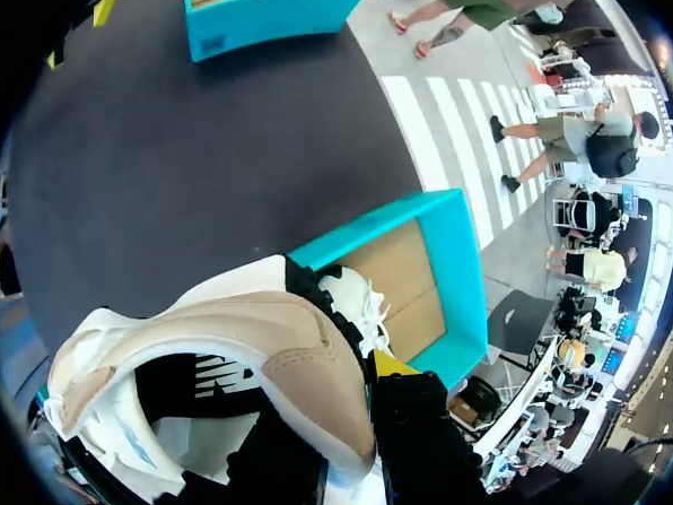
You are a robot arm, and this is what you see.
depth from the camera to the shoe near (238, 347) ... 71 millimeters
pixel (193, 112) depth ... 293 millimeters
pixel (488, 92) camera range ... 1636 millimeters
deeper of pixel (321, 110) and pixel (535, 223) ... pixel (535, 223)
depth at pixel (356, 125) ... 400 millimeters
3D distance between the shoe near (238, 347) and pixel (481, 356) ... 532 millimeters
